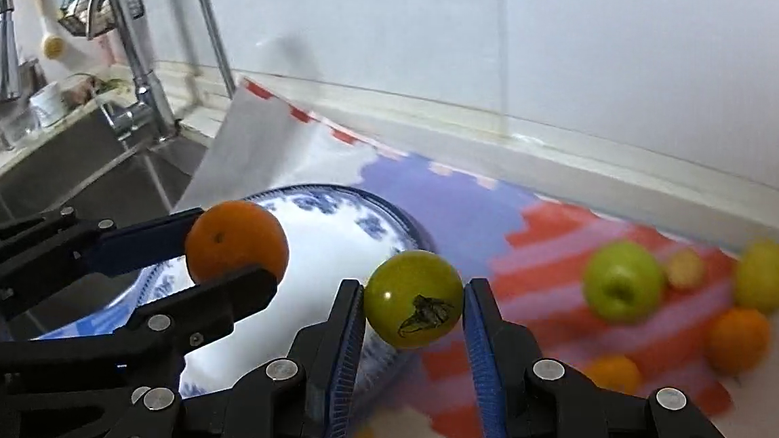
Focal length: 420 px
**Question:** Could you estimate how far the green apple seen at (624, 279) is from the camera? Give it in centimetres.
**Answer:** 20.2

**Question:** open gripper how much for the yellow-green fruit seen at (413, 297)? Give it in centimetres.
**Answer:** 2.9

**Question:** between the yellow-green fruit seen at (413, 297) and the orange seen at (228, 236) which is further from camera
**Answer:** orange

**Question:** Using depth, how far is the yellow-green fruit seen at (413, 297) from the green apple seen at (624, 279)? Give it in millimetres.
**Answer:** 148

